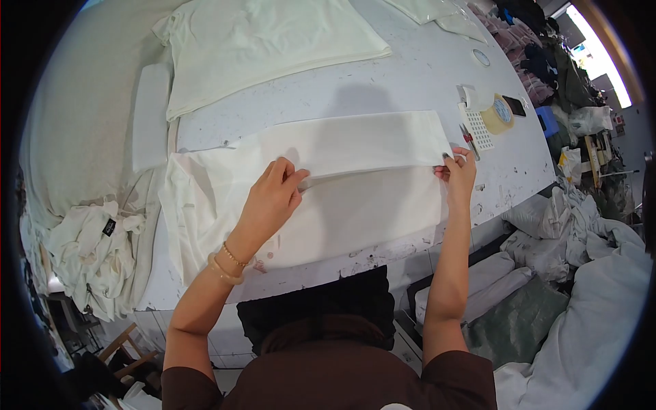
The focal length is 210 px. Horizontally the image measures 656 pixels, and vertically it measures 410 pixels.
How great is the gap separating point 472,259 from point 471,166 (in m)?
1.159

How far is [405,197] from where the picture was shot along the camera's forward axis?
40.5 cm

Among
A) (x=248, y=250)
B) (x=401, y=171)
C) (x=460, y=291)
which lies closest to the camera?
(x=248, y=250)

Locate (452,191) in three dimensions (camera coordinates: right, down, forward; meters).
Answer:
(0.217, -0.026, 0.357)

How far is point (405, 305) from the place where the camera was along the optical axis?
1.160 m

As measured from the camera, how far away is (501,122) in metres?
0.413

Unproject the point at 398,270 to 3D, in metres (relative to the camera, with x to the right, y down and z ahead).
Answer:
(0.369, 0.404, 1.203)

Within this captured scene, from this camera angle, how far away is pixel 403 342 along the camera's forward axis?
0.798m

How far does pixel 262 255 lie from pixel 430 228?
339mm

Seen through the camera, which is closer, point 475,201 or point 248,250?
point 248,250

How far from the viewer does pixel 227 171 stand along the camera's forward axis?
352 millimetres

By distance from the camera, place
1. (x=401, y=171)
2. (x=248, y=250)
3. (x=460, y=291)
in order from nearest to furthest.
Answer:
1. (x=248, y=250)
2. (x=460, y=291)
3. (x=401, y=171)

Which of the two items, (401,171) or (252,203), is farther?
(401,171)

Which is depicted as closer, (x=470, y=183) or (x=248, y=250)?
(x=248, y=250)

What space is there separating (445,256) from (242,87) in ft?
1.801

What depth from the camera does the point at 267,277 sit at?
369mm

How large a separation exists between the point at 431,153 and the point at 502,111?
341 millimetres

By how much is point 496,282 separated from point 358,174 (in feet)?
3.684

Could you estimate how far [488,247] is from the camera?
122.4cm

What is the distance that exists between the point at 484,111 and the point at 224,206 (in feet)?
2.185

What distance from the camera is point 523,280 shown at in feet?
2.511

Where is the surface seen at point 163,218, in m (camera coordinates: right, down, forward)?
(-0.376, 0.030, 0.336)

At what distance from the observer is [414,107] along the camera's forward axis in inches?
17.02
